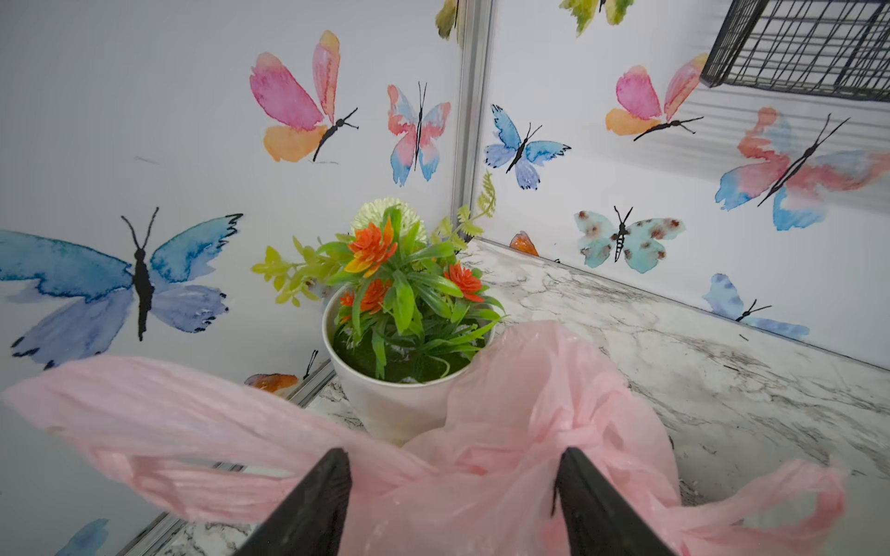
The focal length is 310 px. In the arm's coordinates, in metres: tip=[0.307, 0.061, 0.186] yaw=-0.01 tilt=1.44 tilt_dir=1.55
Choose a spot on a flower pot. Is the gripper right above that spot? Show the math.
Flower pot: at (395, 399)
Going straight down, the gripper lands: below the image
Gap right in the image ≈ -0.028 m
Gap up in the image ≈ 0.072 m
Image right, in the arm's axes = (cos(yaw), sin(yaw)) = (cos(-0.01), sin(-0.01)) = (1.000, -0.010)
Image up, in the arm's axes = (-sin(yaw), cos(yaw)) = (0.010, 1.000)
Move = gap right × image right + gap up × image up = -0.028 × (1.000, -0.010) + 0.072 × (0.010, 1.000) = (-0.027, 0.072) m
Goal = tip + move = (0.307, 0.061) + (-0.027, 0.072) = (0.280, 0.133) m
Length of the move = √((-0.027)² + 0.072²) = 0.077 m
Lined up (within 0.02 m)? 0.077 ≥ 0.02, so no
